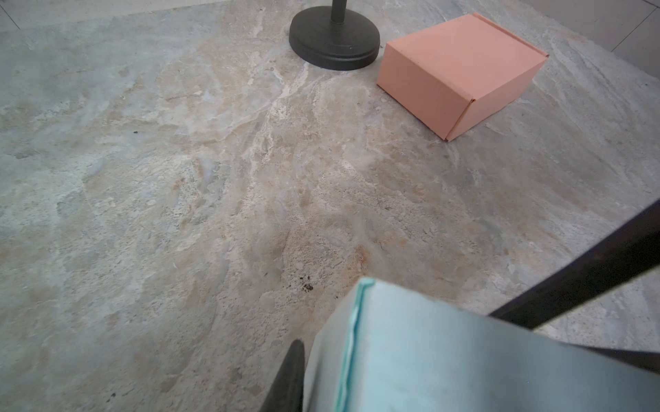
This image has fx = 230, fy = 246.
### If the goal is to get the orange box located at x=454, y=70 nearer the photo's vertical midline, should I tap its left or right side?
right

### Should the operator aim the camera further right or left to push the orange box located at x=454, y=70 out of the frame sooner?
left

